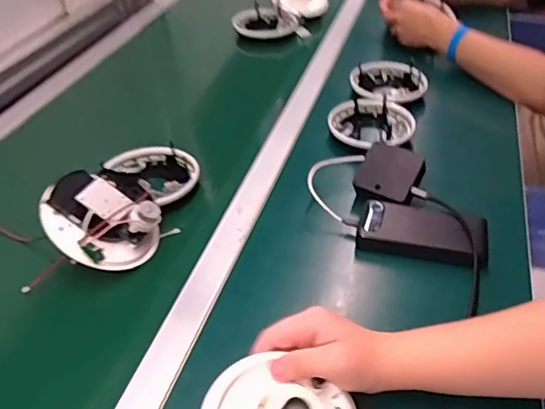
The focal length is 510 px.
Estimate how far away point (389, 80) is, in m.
0.91
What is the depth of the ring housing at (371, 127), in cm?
82.3
